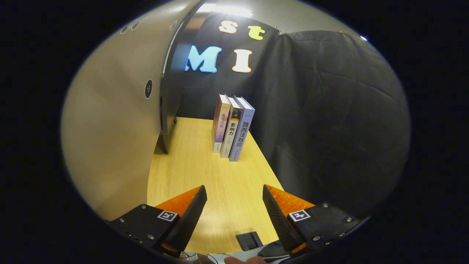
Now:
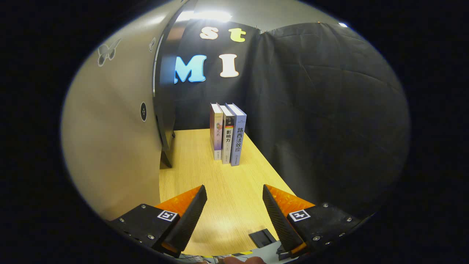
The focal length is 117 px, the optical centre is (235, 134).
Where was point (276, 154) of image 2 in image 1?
[276, 156]
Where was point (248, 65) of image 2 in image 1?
[262, 63]
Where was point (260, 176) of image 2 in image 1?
[257, 176]
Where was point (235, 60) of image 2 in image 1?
[249, 56]
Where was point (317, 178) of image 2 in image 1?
[311, 186]
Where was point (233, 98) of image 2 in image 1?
[241, 93]
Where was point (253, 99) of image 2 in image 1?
[261, 98]
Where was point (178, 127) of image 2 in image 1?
[181, 114]
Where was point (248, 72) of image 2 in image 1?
[260, 69]
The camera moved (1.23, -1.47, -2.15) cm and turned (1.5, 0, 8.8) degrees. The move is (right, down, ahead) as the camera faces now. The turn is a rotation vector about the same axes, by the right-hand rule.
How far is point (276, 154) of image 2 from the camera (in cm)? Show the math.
Match in image 1: (276, 156)
Lens distortion: small
Without the rotation = (276, 156) rotated by (-1.5, 0, -8.8) degrees = (279, 153)
Disparity in x = 279 − 276 = 3 px, too small to triangulate
Depth ≈ 91.8 cm
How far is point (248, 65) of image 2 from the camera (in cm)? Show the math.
Match in image 1: (262, 63)
Lens distortion: too large to triangulate
Depth ≈ 103.9 cm
